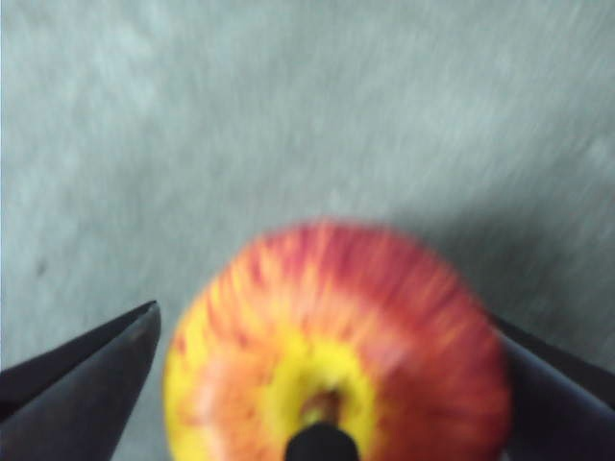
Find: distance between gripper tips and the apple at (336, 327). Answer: 6.2 centimeters
